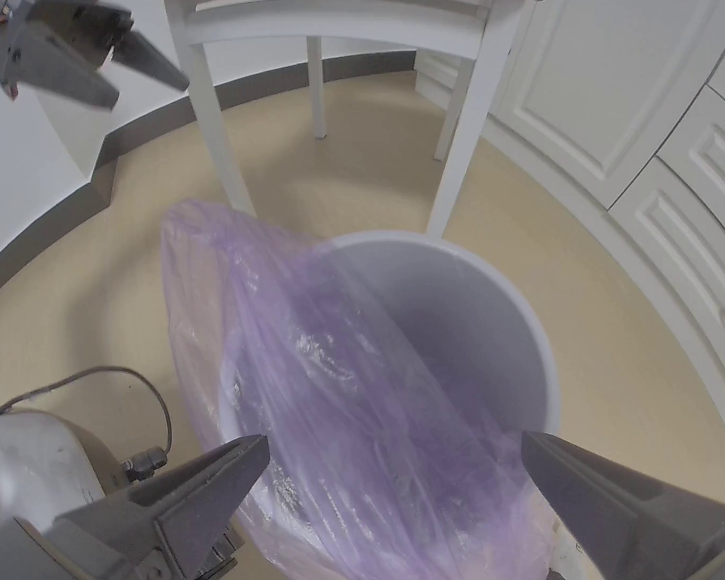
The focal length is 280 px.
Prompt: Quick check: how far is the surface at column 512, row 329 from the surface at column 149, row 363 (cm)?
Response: 53 cm

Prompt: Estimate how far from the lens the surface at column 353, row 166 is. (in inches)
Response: 25 in

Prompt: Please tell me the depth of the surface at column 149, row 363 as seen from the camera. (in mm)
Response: 397 mm

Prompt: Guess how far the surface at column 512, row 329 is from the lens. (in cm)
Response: 19 cm

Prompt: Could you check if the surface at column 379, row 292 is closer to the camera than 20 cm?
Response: no

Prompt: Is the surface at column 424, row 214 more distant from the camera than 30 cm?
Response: yes

